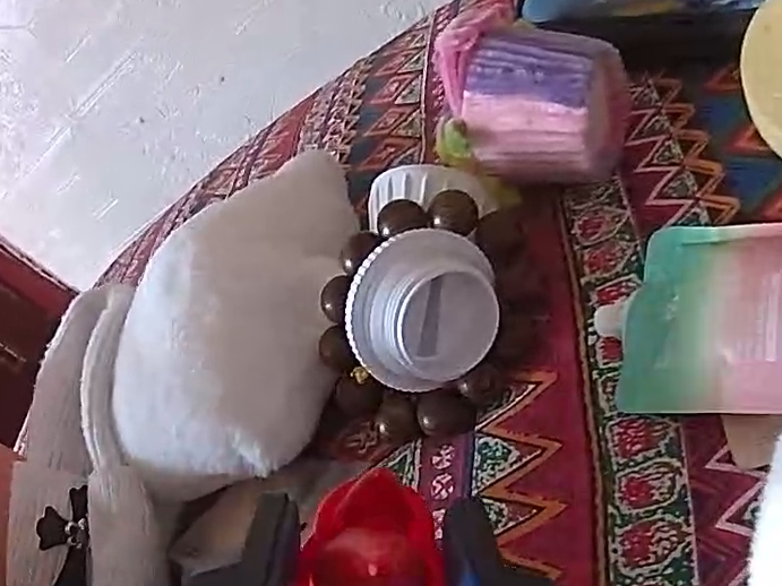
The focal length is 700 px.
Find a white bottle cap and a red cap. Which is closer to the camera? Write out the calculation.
White bottle cap: pixel (423, 317), depth ≈ 24.9 cm
Red cap: pixel (372, 583), depth ≈ 10.8 cm
Depths: 10.8 < 24.9
Closer: red cap
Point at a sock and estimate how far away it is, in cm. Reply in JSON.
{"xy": [67, 543], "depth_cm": 31.5}
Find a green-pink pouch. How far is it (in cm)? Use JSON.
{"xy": [723, 317], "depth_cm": 20.3}
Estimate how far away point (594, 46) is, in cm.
25.9
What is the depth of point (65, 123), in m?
0.76
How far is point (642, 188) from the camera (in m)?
0.27
